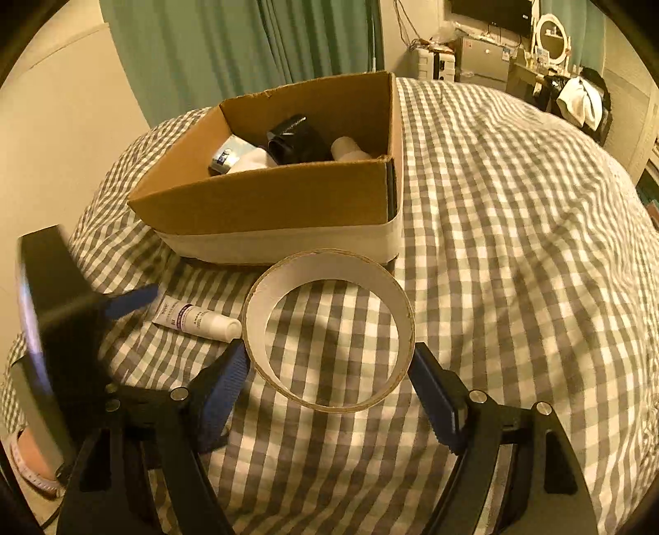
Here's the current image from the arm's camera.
[request] Is the separation between the surface at column 268, row 285 and the camera under 0.082 metres? Return a boolean.
[reply] false
[request] Can you tell how far the cardboard box at column 268, row 205 is from the camera? Reply in plain English.
[reply] Estimated at 0.151 metres.
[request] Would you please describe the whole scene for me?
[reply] This is a bedroom seen from a camera near a black gripper, whose fingers reach in from the bottom over a bed. Several items rest on the patterned bedding, including an open container with a few things inside and a round ring. Farther back there are curtains, a mirror and some other furnishings.
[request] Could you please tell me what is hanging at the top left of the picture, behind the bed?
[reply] A green curtain.
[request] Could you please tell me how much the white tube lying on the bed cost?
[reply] Sorry, I can't tell its price from a photo.
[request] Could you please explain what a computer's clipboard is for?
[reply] It temporarily holds text or files you copy or cut so that you can paste them elsewhere.
